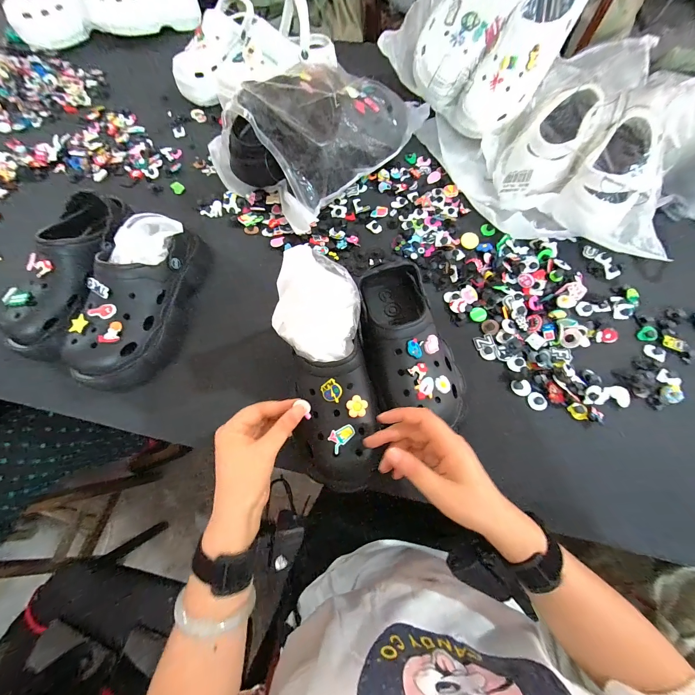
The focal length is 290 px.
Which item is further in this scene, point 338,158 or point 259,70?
point 259,70

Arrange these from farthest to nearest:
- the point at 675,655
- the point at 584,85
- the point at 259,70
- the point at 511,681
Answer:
the point at 259,70 > the point at 584,85 > the point at 675,655 > the point at 511,681

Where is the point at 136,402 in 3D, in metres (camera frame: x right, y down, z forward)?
(-0.284, 0.074, 0.393)

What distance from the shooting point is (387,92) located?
514 mm

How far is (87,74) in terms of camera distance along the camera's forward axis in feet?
2.28

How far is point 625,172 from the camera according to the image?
0.41 meters

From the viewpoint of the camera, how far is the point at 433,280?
477 millimetres

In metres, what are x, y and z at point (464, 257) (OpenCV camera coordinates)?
(0.196, -0.151, 0.490)

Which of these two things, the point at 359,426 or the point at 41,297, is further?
the point at 41,297

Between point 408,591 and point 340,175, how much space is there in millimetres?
589

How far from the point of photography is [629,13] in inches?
61.58

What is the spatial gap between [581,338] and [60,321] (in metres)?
0.72

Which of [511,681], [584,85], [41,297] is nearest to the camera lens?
[511,681]

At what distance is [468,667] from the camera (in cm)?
24.7

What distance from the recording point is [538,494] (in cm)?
40.0

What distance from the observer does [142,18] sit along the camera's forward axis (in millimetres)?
722

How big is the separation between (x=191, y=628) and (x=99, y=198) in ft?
1.79

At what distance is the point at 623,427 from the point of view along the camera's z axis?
42.7 centimetres

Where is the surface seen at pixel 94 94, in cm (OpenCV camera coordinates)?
(-58.1, -58.2, 67.3)

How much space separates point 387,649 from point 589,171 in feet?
2.06

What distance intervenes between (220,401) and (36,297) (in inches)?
10.72

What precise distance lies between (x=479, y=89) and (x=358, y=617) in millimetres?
779

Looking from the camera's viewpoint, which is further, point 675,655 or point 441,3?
point 441,3
